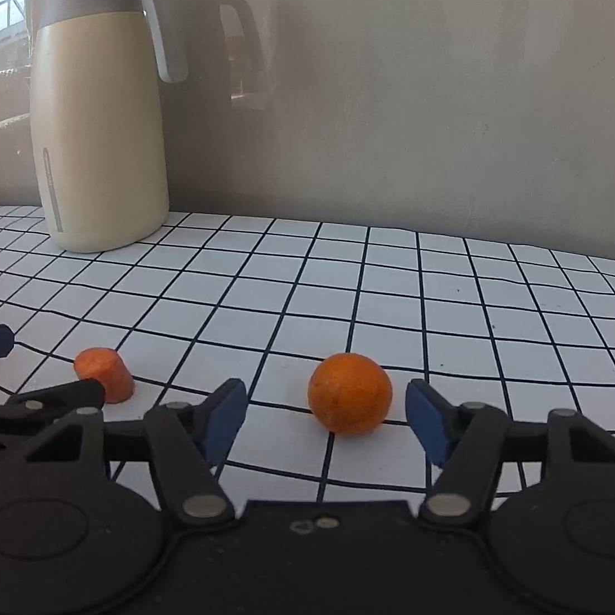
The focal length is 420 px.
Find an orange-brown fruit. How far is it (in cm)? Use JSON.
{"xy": [349, 389], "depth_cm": 17.1}
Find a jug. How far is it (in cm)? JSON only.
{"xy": [95, 116], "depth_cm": 27.9}
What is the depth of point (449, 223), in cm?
41.2
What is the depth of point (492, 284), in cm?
31.4
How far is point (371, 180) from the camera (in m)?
0.404
